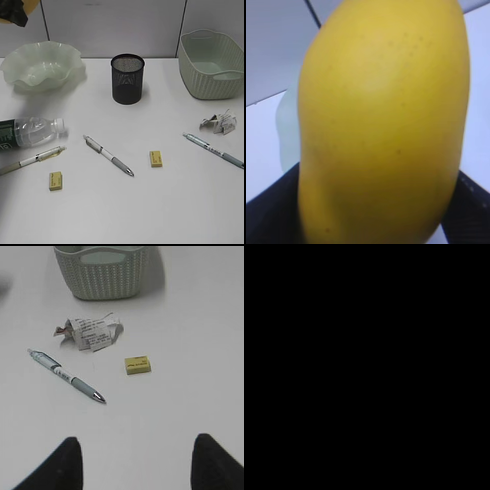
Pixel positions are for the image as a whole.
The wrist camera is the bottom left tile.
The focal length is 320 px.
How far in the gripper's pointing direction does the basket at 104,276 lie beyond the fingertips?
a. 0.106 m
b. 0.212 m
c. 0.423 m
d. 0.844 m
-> c
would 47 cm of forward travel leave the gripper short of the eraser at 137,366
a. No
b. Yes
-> a
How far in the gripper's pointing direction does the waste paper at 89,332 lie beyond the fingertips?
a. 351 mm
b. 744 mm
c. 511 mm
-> a
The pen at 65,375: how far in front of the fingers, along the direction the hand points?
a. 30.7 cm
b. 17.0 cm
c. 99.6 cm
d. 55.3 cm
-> a
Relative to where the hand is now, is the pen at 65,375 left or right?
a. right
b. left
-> b
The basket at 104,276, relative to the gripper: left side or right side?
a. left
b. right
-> a
